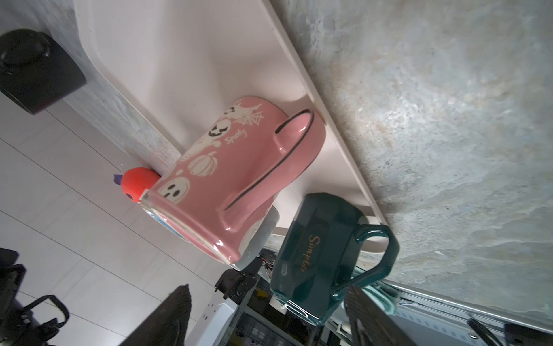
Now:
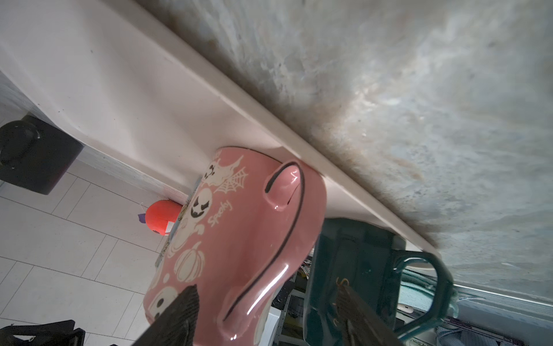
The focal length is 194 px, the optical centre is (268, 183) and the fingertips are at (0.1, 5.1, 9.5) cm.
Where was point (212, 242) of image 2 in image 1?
[226, 154]
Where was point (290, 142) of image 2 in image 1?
[309, 87]
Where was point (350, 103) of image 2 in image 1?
[358, 64]
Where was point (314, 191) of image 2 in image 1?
[316, 132]
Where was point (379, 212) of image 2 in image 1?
[359, 179]
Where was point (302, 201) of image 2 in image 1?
[304, 136]
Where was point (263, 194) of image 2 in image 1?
[272, 134]
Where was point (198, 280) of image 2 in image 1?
[208, 177]
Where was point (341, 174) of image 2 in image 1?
[337, 132]
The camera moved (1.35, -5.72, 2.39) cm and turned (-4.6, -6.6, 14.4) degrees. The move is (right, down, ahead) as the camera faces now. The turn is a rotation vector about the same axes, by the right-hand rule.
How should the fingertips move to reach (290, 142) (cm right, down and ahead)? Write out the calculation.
Same point in image 1: (309, 87)
Lens distortion: small
Corrected for the turn = (309, 87) rotated by (4.6, 6.6, -14.4) degrees = (306, 53)
Parallax in y = 53 − 142 = -89 px
Pixels from centre = 53 − 183 = -130 px
Depth = (focal length × move down − pixels from centre × move ahead) / parallax = (194 × (-5.72) − (-130) × 2.39) / (-89) = (-1109.68 − (-310.7)) / (-89) = -798.98 / (-89) = 9.0 cm
Right of the camera ≈ 1.0 cm
Down from the camera ≈ -1.7 cm
Offset = (right, down, depth) − fingertips = (1.0, -1.7, 9.0) − (0.1, 5.1, 9.5) = (0.9, -6.8, -0.5) cm
If I closed now, would that point be between the fingertips? no
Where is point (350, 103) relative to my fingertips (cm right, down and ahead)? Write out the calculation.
Same point in image 1: (358, 64)
Lens distortion: small
Corrected for the turn = (358, 64) rotated by (4.6, 6.6, -14.4) degrees = (354, 10)
Parallax in y = 10 − 103 = -93 px
Pixels from centre = 10 − 183 = -173 px
Depth = (focal length × move down − pixels from centre × move ahead) / parallax = (194 × (-5.72) − (-173) × 2.39) / (-93) = (-1109.68 − (-413.47)) / (-93) = -696.21 / (-93) = 7.5 cm
Right of the camera ≈ 3.2 cm
Down from the camera ≈ -2.9 cm
Offset = (right, down, depth) − fingertips = (3.2, -2.9, 7.5) − (0.1, 5.1, 9.5) = (3.1, -8.0, -2.0) cm
If I closed now, would that point be between the fingertips? no
